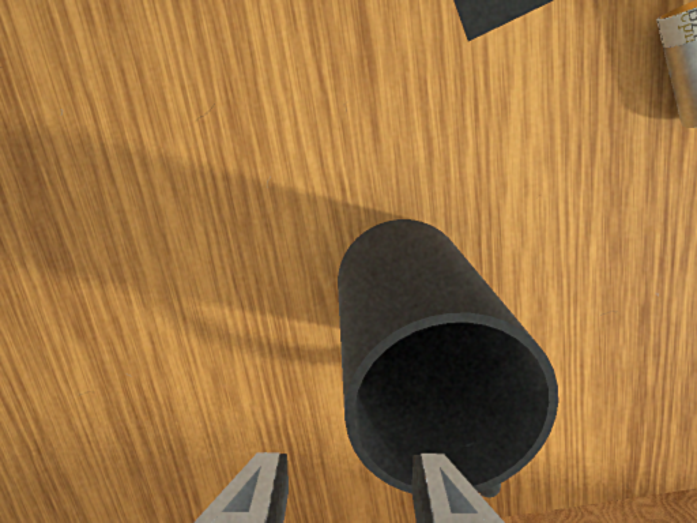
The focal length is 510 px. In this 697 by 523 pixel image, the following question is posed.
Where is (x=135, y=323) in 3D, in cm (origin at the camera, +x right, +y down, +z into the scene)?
(-11.2, 3.2, 26.6)

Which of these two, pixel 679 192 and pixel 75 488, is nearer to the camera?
pixel 679 192

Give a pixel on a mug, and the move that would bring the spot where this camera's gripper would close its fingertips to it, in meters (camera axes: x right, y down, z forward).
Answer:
(439, 368), offset (0.041, 0.004, 0.124)

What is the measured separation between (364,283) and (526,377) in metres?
0.067

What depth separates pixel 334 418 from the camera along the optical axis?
289 mm

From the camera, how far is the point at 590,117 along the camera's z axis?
0.793ft

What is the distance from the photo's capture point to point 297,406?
0.286 metres

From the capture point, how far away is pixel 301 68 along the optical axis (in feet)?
0.755

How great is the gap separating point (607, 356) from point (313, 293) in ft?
0.550

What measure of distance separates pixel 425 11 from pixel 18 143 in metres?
0.196

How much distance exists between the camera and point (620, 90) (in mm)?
238

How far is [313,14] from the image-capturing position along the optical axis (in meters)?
0.223

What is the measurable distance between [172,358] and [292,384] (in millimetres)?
66

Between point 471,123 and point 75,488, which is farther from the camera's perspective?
point 75,488

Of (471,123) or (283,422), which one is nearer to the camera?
(471,123)

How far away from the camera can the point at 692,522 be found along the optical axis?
0.375 metres

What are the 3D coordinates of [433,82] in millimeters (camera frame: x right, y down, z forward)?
(39, -83, 234)

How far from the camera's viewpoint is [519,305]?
27.1 cm
